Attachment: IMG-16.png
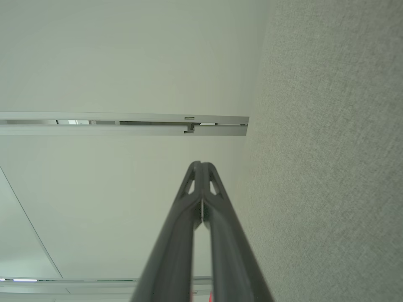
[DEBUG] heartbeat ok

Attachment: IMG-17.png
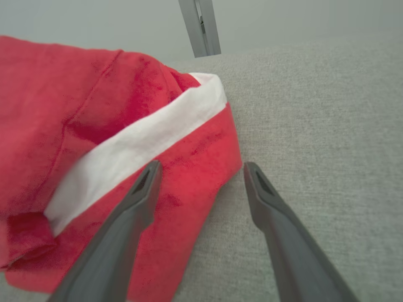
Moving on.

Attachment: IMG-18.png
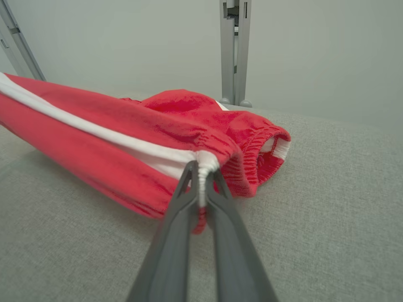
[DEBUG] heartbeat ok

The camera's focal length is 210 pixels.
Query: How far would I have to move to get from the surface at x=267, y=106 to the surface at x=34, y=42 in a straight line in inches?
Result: 42 inches
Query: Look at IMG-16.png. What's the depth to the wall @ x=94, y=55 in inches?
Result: 20 inches
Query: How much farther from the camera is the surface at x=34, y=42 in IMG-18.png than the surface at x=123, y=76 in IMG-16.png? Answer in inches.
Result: 14 inches
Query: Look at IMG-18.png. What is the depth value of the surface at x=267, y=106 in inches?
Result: 25 inches
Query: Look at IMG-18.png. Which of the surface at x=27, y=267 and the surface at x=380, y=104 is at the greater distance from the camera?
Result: the surface at x=380, y=104
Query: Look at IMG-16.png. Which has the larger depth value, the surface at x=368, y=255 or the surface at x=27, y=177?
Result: the surface at x=27, y=177
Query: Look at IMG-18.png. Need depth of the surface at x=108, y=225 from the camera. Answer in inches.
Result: 8 inches
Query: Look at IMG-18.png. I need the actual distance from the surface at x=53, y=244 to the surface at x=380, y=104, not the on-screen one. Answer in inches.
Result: 27 inches
